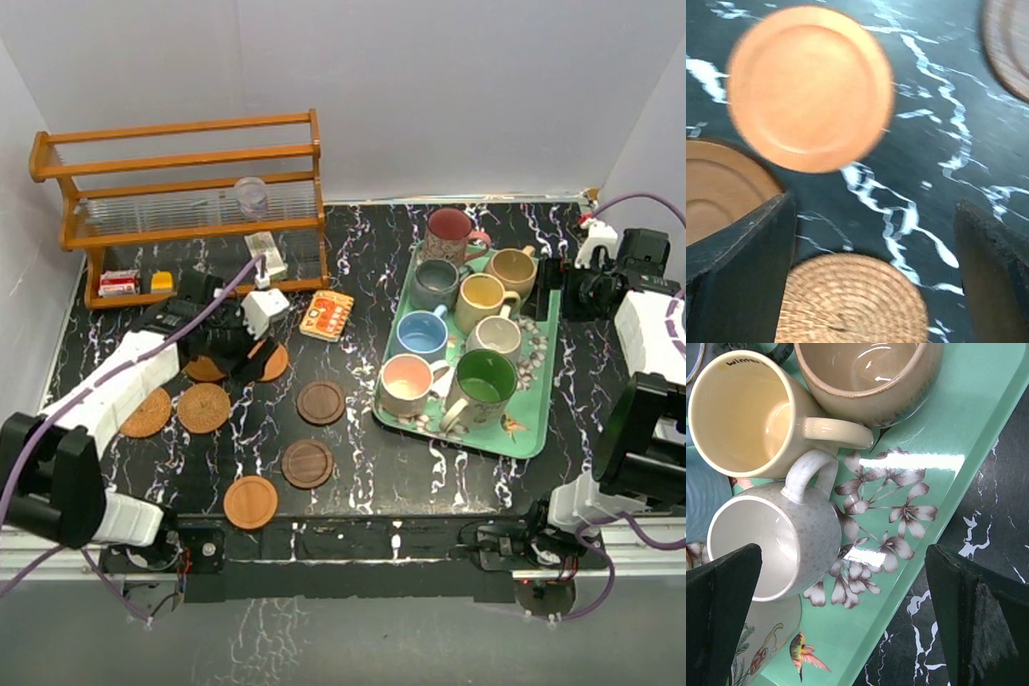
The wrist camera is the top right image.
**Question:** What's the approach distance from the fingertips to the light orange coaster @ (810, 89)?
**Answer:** about 8.8 cm

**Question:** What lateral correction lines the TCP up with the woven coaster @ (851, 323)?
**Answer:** left 1.4 cm

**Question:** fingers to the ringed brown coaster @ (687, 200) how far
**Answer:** about 13.6 cm

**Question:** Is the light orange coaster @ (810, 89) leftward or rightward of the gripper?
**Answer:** left

